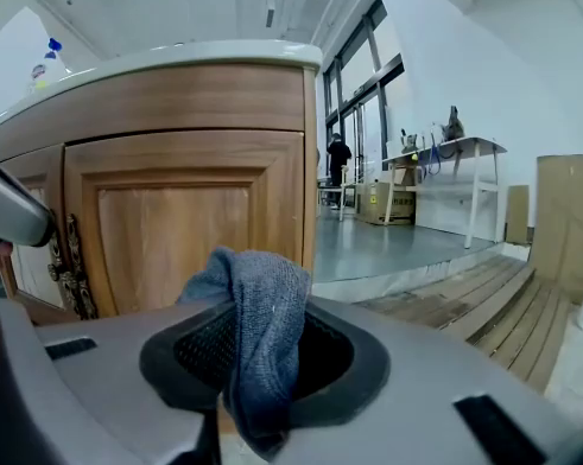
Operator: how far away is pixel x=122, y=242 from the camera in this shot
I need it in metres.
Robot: Estimated at 0.141 metres.
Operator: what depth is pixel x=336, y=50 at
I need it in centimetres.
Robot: Around 344.8 centimetres.
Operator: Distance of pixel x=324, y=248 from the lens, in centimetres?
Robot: Maybe 110.8 centimetres.
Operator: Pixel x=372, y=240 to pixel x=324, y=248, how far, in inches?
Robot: About 18.4 inches apart.
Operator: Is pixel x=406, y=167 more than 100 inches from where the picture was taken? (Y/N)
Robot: N.
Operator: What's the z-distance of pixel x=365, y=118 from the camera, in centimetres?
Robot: It's about 332.5 centimetres away.
